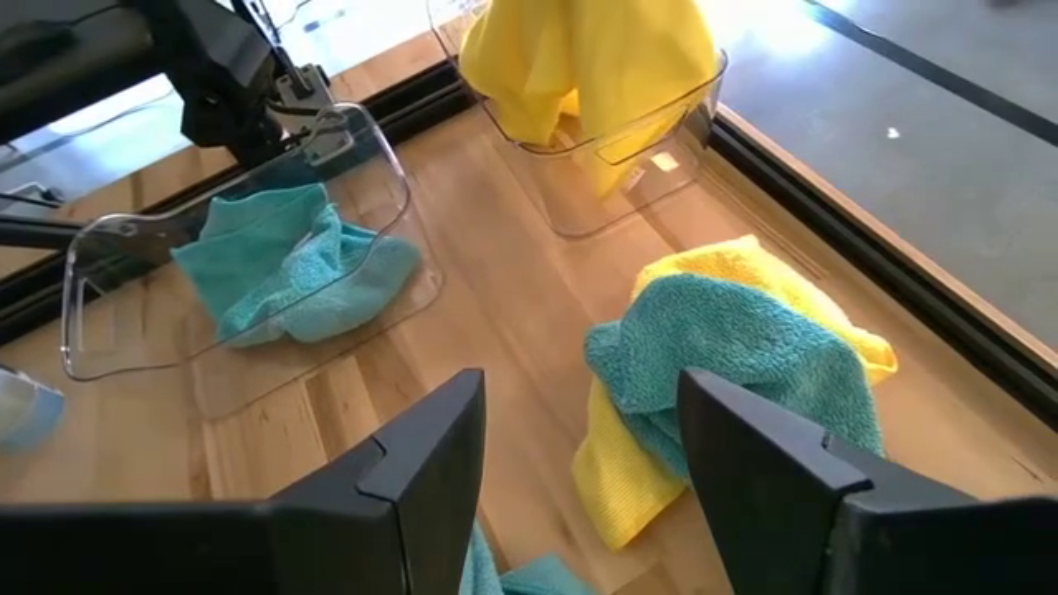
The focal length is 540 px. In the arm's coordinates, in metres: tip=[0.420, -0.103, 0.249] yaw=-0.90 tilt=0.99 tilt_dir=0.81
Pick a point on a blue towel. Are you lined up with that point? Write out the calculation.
Blue towel: at (549, 569)
Going straight down, the gripper lands at: (645, 575)
Gap right in the picture ≈ -0.054 m
Gap up in the picture ≈ 0.002 m
Picture right, in the arm's axes = (cos(yaw), sin(yaw)) = (cos(-0.90), sin(-0.90)) = (0.622, -0.783)
Picture up, in the arm's axes = (-sin(yaw), cos(yaw)) = (0.783, 0.622)
Move = gap right × picture right + gap up × picture up = -0.054 × (0.622, -0.783) + 0.002 × (0.783, 0.622) = (-0.032, 0.044) m
Target = tip + move = (0.420, -0.103) + (-0.032, 0.044) = (0.388, -0.059) m
Distance to move = √((-0.032)² + 0.044²) = 0.054 m
Lined up (within 0.02 m)? 0.054 ≥ 0.02, so no
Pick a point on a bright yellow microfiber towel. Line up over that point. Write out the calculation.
Bright yellow microfiber towel: at (625, 485)
Going straight down, the gripper lands at: (645, 575)
Gap right in the picture ≈ -0.006 m
Gap up in the picture ≈ 0.047 m
Picture right, in the arm's axes = (cos(yaw), sin(yaw)) = (cos(-0.90), sin(-0.90)) = (0.622, -0.783)
Picture up, in the arm's axes = (-sin(yaw), cos(yaw)) = (0.783, 0.622)
Move = gap right × picture right + gap up × picture up = -0.006 × (0.622, -0.783) + 0.047 × (0.783, 0.622) = (0.033, 0.034) m
Target = tip + move = (0.420, -0.103) + (0.033, 0.034) = (0.453, -0.069) m
Distance to move = √(0.033² + 0.034²) = 0.047 m
Lined up already (within 0.02 m)? 0.047 ≥ 0.02, so no
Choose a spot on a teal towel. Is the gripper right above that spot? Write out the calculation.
Teal towel: at (295, 273)
Going straight down, the gripper lands at: (645, 575)
Gap right in the picture ≈ -0.250 m
Gap up in the picture ≈ 0.214 m
Picture right, in the arm's axes = (cos(yaw), sin(yaw)) = (cos(-0.90), sin(-0.90)) = (0.622, -0.783)
Picture up, in the arm's axes = (-sin(yaw), cos(yaw)) = (0.783, 0.622)
Move = gap right × picture right + gap up × picture up = -0.250 × (0.622, -0.783) + 0.214 × (0.783, 0.622) = (0.012, 0.329) m
Target = tip + move = (0.420, -0.103) + (0.012, 0.329) = (0.432, 0.226) m
Distance to move = √(0.012² + 0.329²) = 0.329 m
Lined up (within 0.02 m)? 0.329 ≥ 0.02, so no
